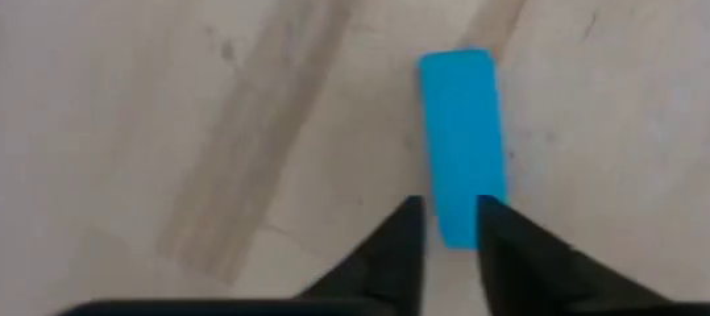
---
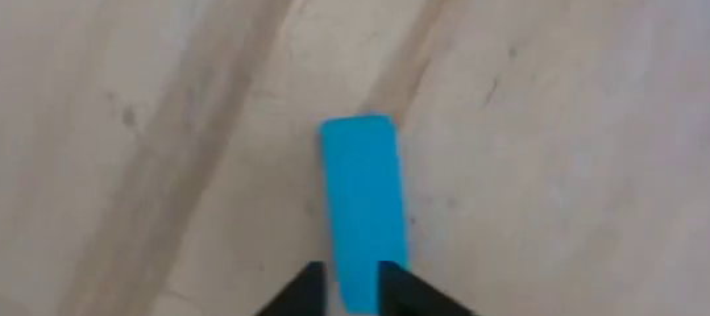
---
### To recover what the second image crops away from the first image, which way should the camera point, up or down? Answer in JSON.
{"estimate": "down"}

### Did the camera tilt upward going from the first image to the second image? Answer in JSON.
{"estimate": "yes"}

